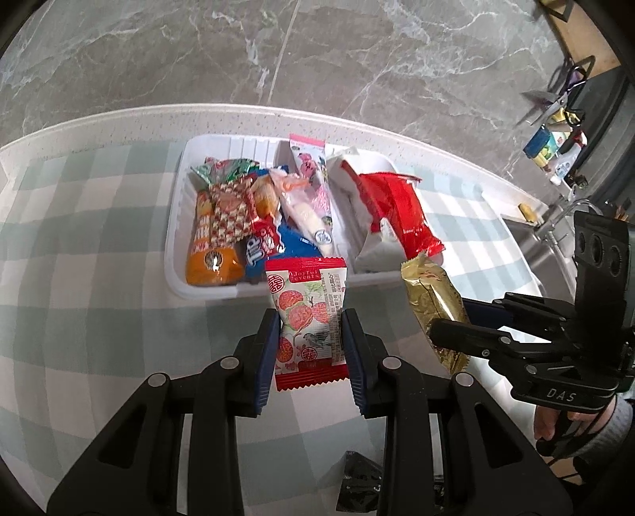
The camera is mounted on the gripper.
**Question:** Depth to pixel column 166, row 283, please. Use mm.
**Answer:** 194 mm or so.

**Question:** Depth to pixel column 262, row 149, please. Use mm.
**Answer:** 309 mm or so.

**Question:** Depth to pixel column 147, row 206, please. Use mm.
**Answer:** 229 mm or so.

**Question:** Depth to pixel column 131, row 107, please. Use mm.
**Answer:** 217 mm or so.

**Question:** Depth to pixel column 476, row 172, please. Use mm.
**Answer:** 517 mm or so.

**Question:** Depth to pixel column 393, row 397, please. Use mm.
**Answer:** 63 mm or so.

